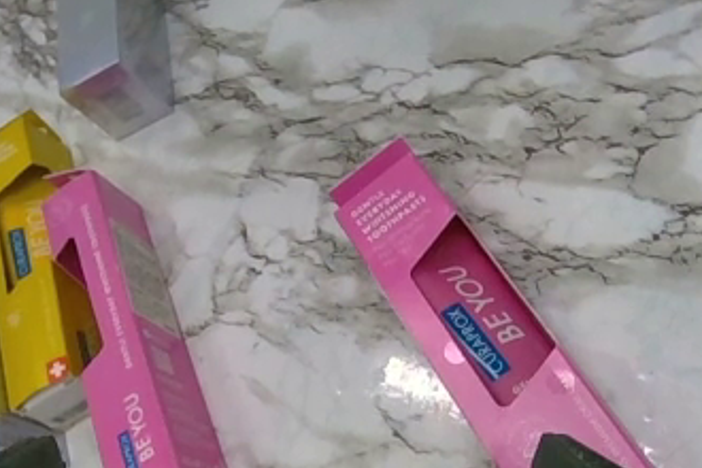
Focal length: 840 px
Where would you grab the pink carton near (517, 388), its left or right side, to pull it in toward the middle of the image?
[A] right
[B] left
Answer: B
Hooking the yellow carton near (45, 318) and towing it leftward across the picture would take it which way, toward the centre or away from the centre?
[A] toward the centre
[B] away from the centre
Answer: B
